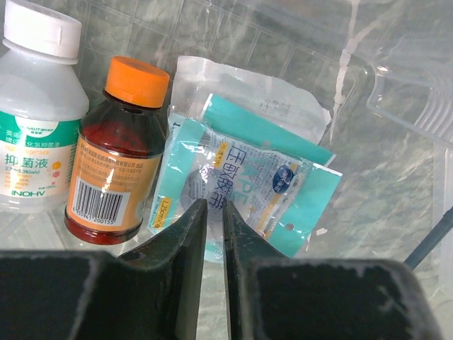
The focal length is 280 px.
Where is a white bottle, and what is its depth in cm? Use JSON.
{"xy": [39, 106], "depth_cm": 12.5}
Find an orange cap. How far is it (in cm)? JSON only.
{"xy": [137, 83], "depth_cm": 12.9}
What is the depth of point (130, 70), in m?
0.126
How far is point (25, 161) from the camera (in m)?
0.134
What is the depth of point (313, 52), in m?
0.159
